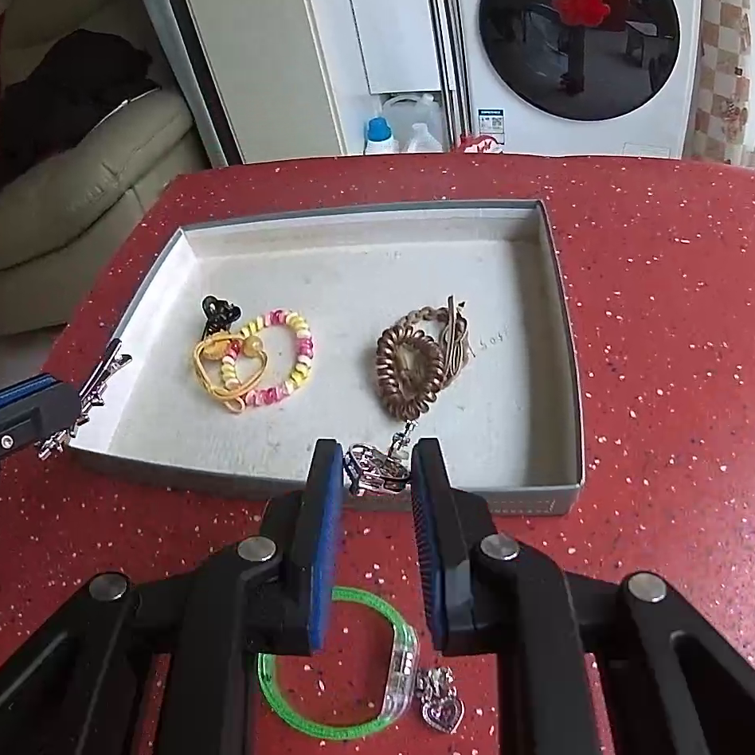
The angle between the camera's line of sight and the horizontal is 53 deg.
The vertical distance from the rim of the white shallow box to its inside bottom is 3 cm.
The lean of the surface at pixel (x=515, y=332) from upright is 89 deg.
